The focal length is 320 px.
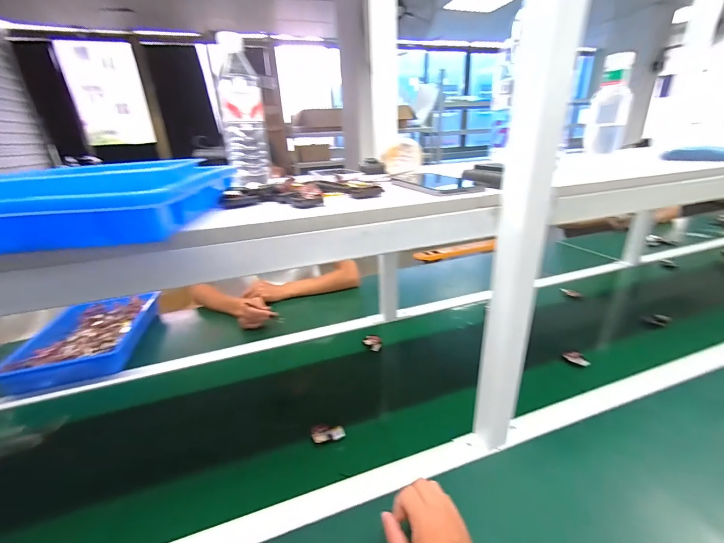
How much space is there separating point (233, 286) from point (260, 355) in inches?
9.87

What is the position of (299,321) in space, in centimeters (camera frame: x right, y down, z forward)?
(-21.5, 17.1, 109.1)

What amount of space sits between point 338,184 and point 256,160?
17.9cm

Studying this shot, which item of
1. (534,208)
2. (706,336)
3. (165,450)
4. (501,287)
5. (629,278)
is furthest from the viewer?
(629,278)

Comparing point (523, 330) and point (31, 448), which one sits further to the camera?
point (31, 448)

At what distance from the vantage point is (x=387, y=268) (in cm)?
84.5

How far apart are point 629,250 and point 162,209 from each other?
138.7 cm

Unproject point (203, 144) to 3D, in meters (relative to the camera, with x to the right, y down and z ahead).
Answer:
(-0.407, -0.326, 0.815)

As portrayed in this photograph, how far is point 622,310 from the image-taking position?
1158 millimetres

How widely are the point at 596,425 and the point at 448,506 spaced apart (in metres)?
0.35

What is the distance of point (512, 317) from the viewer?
42.0 centimetres

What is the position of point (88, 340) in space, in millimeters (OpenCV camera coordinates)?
(-699, 178, 811)

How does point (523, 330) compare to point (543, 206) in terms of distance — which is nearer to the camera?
point (543, 206)

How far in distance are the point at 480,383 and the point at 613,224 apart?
1418 millimetres

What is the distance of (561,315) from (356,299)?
767mm

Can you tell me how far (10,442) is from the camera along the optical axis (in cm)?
88.8

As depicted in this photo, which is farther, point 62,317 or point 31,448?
point 31,448

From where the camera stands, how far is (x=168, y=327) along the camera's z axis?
1.02 meters

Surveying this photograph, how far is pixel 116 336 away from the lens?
799 mm

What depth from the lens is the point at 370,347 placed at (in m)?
0.78

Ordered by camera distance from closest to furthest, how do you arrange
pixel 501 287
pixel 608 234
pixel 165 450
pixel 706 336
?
pixel 501 287, pixel 165 450, pixel 706 336, pixel 608 234

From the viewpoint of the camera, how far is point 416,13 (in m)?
2.01

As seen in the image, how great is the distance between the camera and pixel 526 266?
395 millimetres
